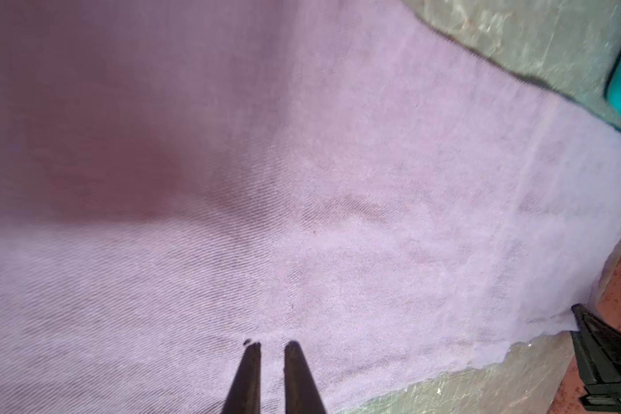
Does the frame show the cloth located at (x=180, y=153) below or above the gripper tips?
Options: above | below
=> above
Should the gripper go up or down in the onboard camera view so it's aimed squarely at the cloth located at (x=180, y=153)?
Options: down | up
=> up
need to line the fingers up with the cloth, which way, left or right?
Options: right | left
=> left
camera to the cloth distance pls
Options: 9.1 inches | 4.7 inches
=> 4.7 inches
